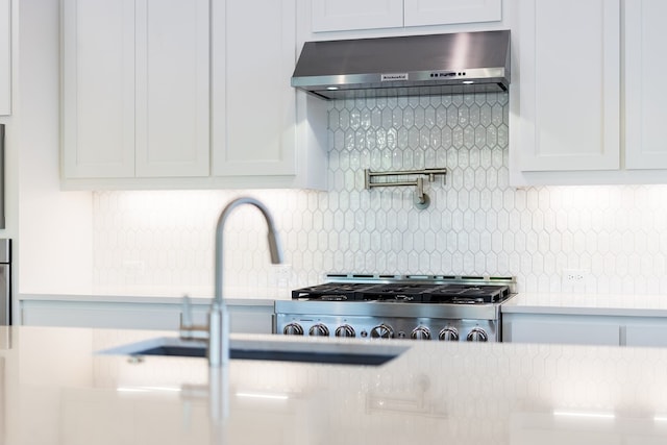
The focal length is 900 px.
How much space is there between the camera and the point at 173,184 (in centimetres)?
439

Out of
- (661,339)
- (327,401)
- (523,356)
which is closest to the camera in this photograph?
(327,401)

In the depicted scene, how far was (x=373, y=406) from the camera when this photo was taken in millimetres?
1575

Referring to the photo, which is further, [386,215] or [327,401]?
[386,215]

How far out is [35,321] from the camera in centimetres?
432

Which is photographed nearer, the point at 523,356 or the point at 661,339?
the point at 523,356

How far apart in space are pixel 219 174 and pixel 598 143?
1738 millimetres

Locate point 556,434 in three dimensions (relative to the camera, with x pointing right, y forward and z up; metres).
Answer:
(0.34, 1.39, -0.33)

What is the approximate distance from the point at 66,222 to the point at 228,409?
339cm

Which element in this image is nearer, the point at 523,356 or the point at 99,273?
the point at 523,356

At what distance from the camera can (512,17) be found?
3963mm

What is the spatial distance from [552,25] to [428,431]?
2.86 m

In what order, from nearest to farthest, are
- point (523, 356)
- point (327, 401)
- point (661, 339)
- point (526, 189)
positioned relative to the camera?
point (327, 401)
point (523, 356)
point (661, 339)
point (526, 189)

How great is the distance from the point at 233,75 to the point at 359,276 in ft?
3.79

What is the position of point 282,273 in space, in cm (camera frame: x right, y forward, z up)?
(-26, 459, -26)

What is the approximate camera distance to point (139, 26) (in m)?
4.45

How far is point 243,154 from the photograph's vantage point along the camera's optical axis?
4258 mm

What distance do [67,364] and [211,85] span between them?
2.44 metres

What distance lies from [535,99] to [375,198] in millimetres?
986

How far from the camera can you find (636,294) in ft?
13.5

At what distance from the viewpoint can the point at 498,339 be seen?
3.67 metres

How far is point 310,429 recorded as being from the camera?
140cm

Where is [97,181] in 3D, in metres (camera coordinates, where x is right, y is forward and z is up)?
(-1.19, 4.54, 0.20)
